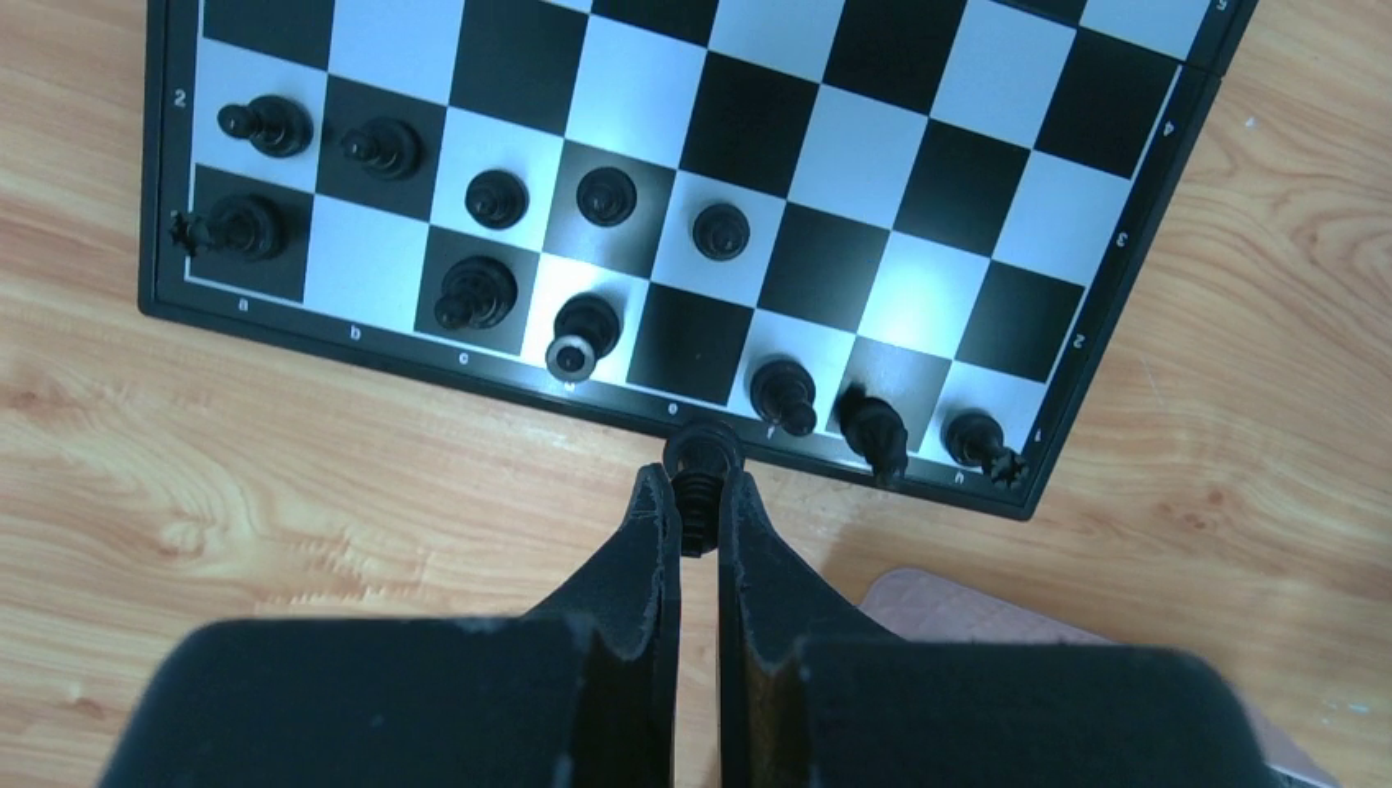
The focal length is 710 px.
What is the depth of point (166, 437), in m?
0.229
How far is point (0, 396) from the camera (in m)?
0.223
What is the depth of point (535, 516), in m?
0.244
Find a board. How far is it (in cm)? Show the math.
Location: (939, 143)
Edges: (141, 259), (1141, 259)
Size in the image = 1141 - 141 = 1000 px
Actual size ≈ 28.8 cm
Depth = focal length * actual size / size in the image = 710 * 28.8 / 1000 = 20.4 cm
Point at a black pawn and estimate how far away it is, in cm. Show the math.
Location: (273, 123)
Edges: (230, 103), (310, 143)
Size in the image = sqrt((310 - 230)^2 + (143 - 103)^2) = 89 px
Actual size ≈ 2.2 cm
Depth = focal length * actual size / size in the image = 710 * 2.2 / 89 = 17.6 cm
